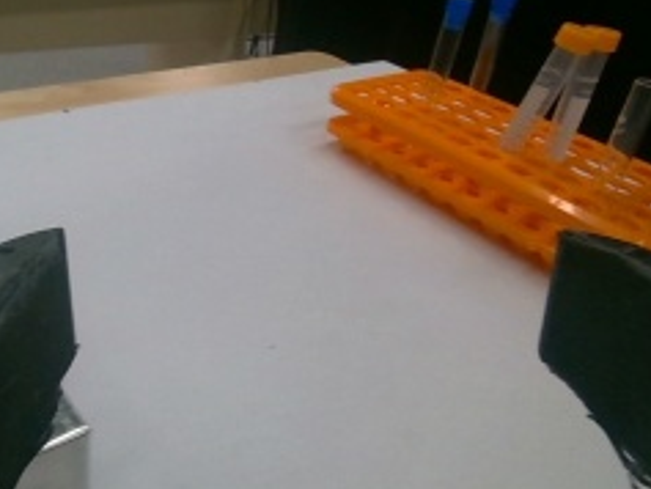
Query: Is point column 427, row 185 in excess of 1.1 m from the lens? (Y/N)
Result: N
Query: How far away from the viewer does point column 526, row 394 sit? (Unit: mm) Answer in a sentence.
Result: Along the camera's viewing axis, point column 526, row 394 is 298 mm out.
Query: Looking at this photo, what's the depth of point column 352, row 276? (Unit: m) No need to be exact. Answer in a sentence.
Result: From the viewpoint of this photo, point column 352, row 276 is 0.35 m away.
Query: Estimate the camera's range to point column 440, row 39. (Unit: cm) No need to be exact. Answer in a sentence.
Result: Measured from the camera, point column 440, row 39 is 43 cm away.
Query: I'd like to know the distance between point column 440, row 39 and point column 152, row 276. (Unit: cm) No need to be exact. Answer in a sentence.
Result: From point column 440, row 39 to point column 152, row 276 it is 27 cm.
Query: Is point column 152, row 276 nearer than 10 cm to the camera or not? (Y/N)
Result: N
